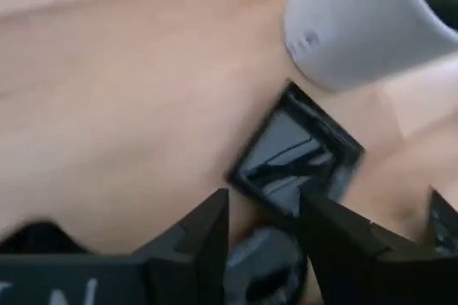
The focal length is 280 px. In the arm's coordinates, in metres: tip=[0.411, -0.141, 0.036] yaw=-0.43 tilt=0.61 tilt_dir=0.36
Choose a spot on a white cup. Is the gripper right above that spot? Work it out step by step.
White cup: pixel (366, 42)
Going straight down, the gripper lands at: (236, 198)
Error right in the picture ~ 0.040 m
Error up in the picture ~ 0.068 m
Picture right, in the arm's axes = (cos(yaw), sin(yaw)) = (cos(-0.43), sin(-0.43)) = (0.909, -0.417)
Picture up, in the arm's axes = (-sin(yaw), cos(yaw)) = (0.417, 0.909)
Move = error right * picture right + error up * picture up = 0.040 * (0.909, -0.417) + 0.068 * (0.417, 0.909) = (0.065, 0.045) m
Target = tip + move = (0.411, -0.141) + (0.065, 0.045) = (0.476, -0.096) m
Length of the move = sqrt(0.065**2 + 0.045**2) = 0.079 m
Lined up (within 0.02 m)? 0.079 >= 0.02, so no
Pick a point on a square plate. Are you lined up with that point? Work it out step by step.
Square plate: pixel (298, 161)
Going straight down, the gripper lands at: (236, 198)
Error right in the picture ~ 0.035 m
Error up in the picture ~ 0.018 m
Picture right, in the arm's axes = (cos(yaw), sin(yaw)) = (cos(-0.43), sin(-0.43)) = (0.909, -0.417)
Picture up, in the arm's axes = (-sin(yaw), cos(yaw)) = (0.417, 0.909)
Move = error right * picture right + error up * picture up = 0.035 * (0.909, -0.417) + 0.018 * (0.417, 0.909) = (0.039, 0.002) m
Target = tip + move = (0.411, -0.141) + (0.039, 0.002) = (0.450, -0.139) m
Length of the move = sqrt(0.039**2 + 0.002**2) = 0.039 m
Lined up (within 0.02 m)? 0.039 >= 0.02, so no
